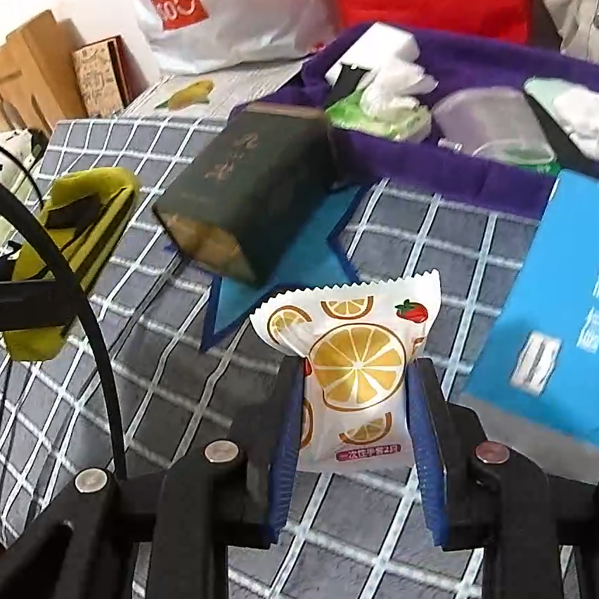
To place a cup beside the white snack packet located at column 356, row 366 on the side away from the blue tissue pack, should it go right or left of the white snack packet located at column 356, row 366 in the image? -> Left
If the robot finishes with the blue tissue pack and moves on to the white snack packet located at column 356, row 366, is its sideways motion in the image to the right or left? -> Left
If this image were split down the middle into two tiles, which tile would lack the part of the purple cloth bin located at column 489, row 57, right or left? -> Left
